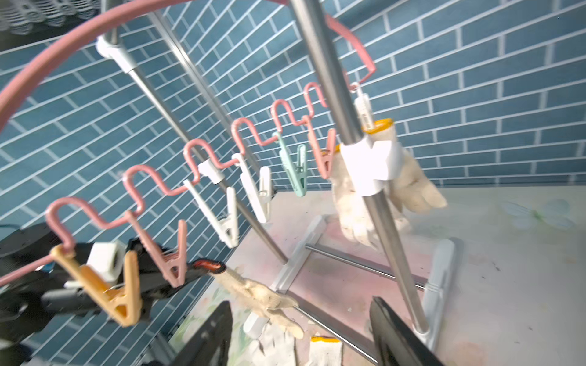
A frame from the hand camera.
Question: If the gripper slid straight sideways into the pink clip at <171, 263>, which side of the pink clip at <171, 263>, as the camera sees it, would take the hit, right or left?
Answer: right

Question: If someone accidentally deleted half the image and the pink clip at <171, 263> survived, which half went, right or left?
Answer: right

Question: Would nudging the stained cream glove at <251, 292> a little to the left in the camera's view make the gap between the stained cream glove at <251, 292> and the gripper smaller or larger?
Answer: larger

